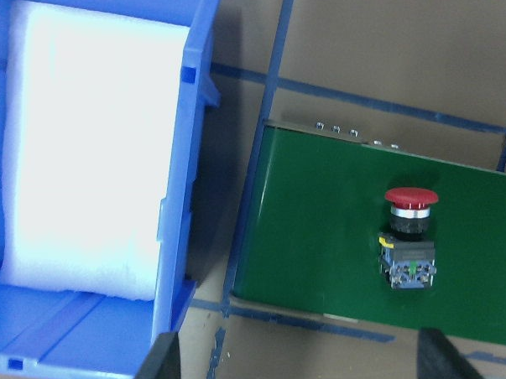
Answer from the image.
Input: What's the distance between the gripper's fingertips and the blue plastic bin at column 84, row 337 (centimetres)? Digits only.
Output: 21.9
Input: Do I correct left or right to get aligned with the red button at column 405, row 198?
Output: right
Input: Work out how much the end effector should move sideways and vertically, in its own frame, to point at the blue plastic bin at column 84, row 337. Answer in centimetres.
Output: left: 15.6 / down: 6.7
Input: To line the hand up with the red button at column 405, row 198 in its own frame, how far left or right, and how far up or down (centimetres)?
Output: right: 9.7 / up: 4.2
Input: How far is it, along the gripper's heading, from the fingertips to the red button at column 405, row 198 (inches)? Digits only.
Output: 6.0
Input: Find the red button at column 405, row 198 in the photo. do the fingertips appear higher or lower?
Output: lower
